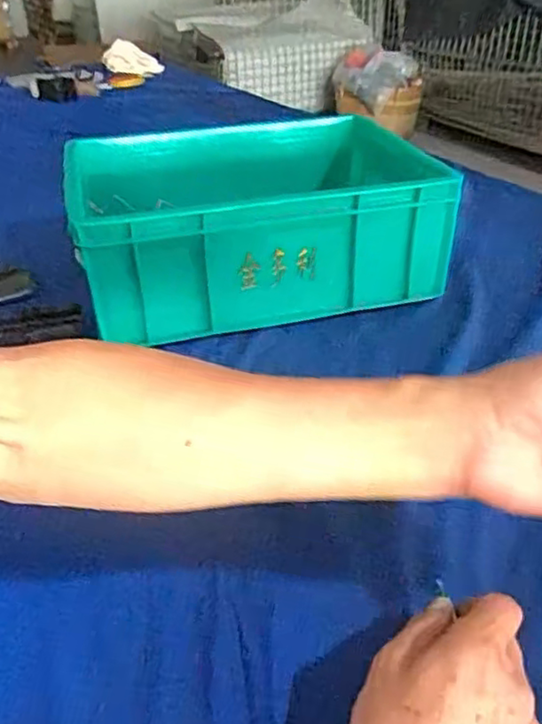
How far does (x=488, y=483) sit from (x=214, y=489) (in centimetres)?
14.0

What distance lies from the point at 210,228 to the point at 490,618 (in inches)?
17.07

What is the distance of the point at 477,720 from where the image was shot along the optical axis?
0.940 ft

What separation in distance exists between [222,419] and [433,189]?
439 mm

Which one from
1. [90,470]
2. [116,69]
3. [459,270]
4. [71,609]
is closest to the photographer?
[90,470]

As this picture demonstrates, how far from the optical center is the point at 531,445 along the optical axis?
1.049 feet

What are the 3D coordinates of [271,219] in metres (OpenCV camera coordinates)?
(0.000, -0.141, 0.642)

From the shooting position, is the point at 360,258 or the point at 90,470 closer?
the point at 90,470

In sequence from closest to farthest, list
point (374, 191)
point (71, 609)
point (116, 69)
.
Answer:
point (71, 609)
point (374, 191)
point (116, 69)

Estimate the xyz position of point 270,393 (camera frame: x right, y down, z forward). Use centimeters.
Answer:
(0.0, 1.7, 34.1)

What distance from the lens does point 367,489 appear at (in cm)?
33.5

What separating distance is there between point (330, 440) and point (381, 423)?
2.8 cm

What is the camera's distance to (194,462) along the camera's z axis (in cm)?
32.8

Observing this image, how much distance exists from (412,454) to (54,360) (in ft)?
0.616

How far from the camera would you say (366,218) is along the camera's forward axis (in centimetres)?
66.3

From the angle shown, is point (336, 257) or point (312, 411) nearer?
point (312, 411)

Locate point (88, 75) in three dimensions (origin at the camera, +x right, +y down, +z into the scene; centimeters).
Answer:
(-51.9, -81.2, 184.7)

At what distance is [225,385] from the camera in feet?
1.123

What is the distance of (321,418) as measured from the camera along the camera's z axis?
0.334m

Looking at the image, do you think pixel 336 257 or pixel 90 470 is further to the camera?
pixel 336 257

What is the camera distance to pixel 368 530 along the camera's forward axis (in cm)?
44.6

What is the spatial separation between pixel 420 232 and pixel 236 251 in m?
0.204

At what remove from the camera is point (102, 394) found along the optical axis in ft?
1.076
